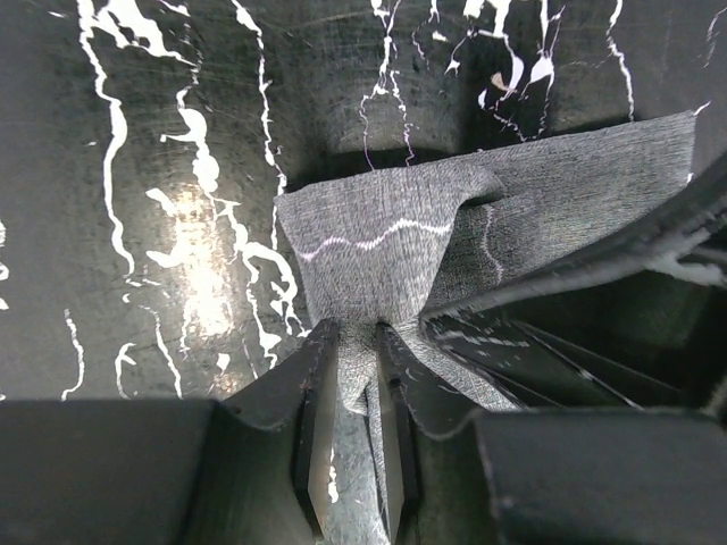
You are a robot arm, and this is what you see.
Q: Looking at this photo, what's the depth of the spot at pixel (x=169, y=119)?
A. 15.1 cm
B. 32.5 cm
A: A
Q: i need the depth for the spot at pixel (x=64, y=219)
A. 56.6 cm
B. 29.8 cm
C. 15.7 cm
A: C
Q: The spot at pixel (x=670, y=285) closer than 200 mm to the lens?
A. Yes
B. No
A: A
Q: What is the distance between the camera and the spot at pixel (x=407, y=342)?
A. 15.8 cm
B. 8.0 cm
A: A
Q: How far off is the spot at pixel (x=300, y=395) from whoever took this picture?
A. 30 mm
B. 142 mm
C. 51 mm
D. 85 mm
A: D
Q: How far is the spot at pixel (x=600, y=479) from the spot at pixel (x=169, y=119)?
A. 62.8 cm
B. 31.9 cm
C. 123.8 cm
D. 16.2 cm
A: D
